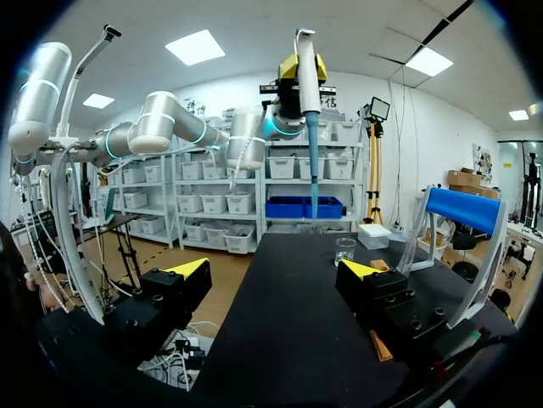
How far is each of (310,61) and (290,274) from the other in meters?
0.511

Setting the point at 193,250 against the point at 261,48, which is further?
the point at 193,250

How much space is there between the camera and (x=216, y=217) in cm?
209.9

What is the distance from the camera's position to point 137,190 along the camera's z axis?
2.660 m

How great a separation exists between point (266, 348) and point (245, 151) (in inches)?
17.34

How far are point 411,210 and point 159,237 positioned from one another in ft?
13.292

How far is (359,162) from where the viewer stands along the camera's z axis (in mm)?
2123

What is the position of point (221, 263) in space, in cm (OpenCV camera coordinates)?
(-63.7, 75.6, 194.9)

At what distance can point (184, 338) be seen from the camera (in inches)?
27.87

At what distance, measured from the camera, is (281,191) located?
249.8 cm

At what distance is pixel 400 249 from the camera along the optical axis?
569 mm

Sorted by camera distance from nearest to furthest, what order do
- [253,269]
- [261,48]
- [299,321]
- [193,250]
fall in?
[299,321]
[253,269]
[261,48]
[193,250]

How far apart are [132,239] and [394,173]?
444.3 centimetres

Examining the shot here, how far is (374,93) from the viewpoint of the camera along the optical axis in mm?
2113

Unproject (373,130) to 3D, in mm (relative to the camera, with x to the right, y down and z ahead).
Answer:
(1037, -717, 1582)

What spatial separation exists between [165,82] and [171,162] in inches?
57.12

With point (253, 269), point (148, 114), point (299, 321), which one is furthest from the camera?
point (253, 269)

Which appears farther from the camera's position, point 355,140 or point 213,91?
point 213,91

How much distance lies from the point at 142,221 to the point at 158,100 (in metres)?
2.761

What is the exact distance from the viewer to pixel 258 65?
2082 mm

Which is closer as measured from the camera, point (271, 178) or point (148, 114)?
point (148, 114)

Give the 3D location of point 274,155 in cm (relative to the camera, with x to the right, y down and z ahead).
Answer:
(-0.9, -57.4, 231.9)

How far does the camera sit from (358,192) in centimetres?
227.7
